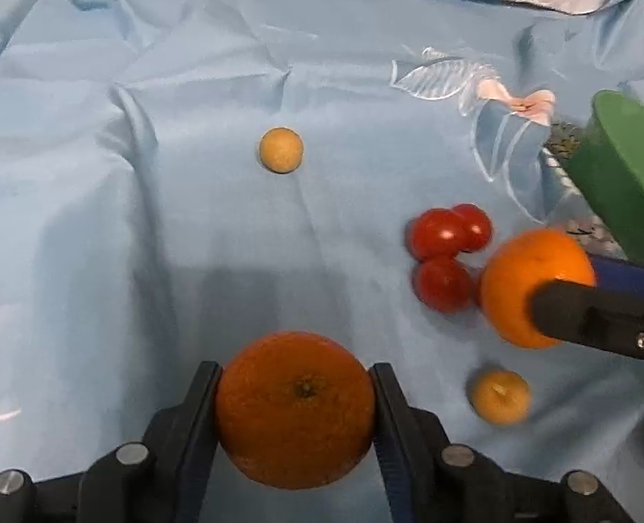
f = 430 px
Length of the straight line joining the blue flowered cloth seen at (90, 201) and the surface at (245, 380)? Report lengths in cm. Around 13.4 centimeters.
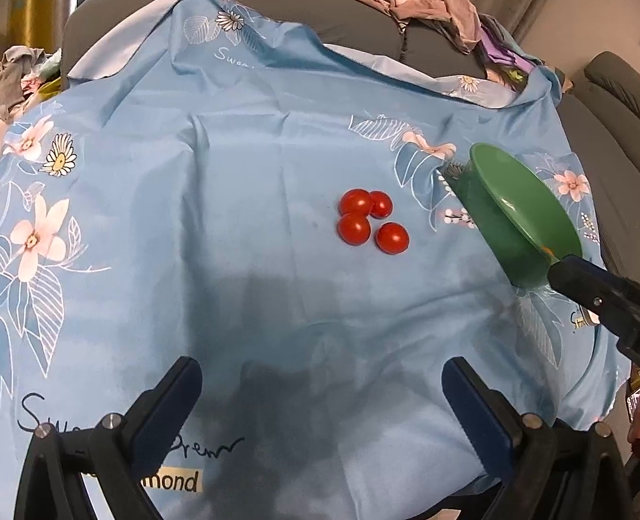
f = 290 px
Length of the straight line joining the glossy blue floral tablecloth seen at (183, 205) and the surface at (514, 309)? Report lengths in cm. Around 30.3 centimeters.
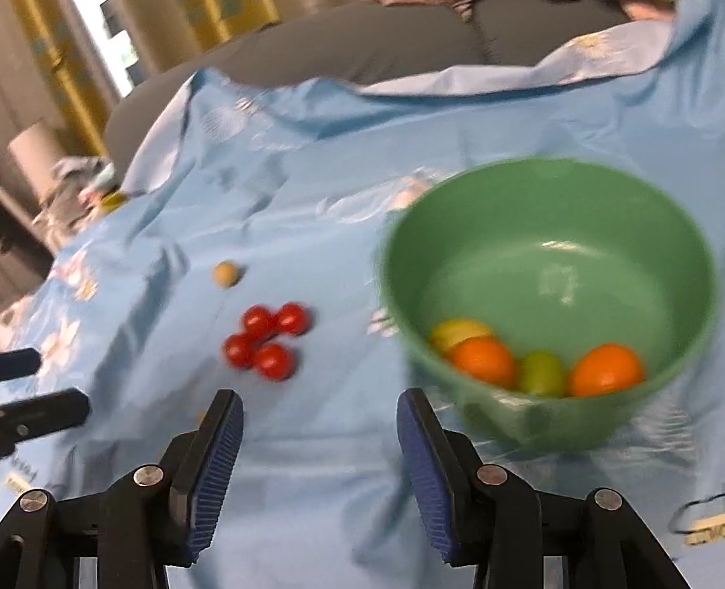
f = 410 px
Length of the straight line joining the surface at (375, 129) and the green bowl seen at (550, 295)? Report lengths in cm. Around 43.6 centimeters.
